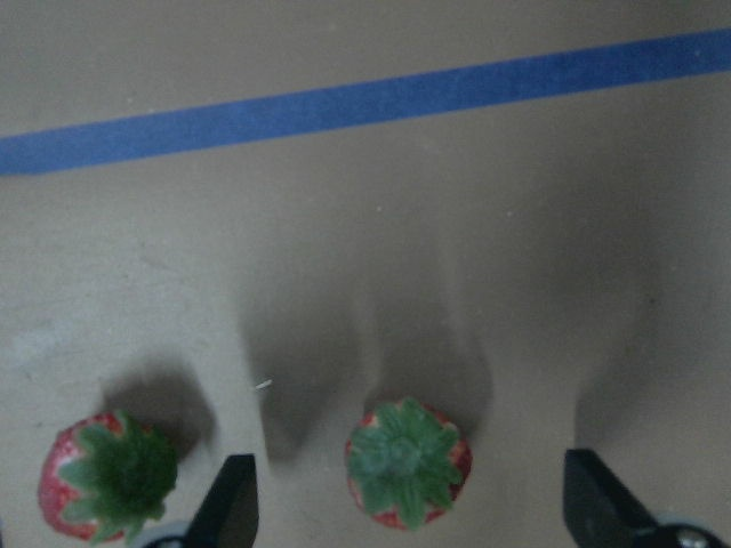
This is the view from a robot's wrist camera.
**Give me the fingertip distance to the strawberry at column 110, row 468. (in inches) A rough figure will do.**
Approximately 3 in.

